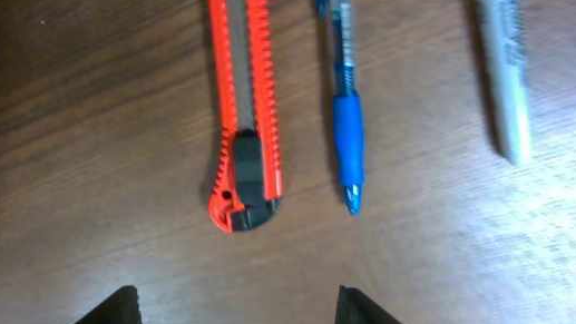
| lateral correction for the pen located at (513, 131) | right |
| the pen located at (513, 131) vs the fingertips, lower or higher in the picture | higher |
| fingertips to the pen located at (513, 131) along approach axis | 7.2 cm |
